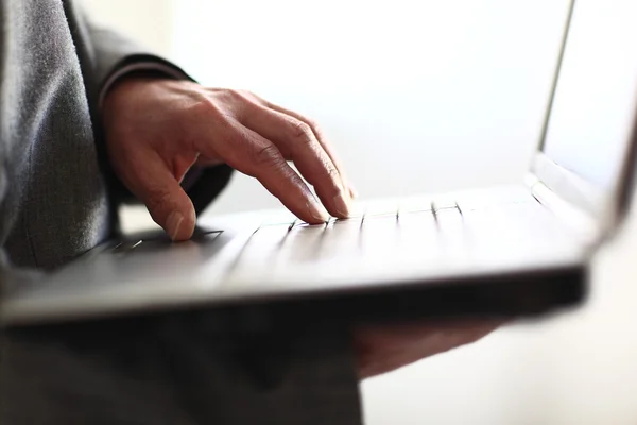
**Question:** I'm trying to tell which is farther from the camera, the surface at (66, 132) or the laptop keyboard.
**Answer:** surface at (66, 132)

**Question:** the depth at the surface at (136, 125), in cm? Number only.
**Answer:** 51.8

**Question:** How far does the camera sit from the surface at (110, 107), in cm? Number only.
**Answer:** 52.5

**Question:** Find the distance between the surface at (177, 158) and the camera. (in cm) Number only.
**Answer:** 52.5

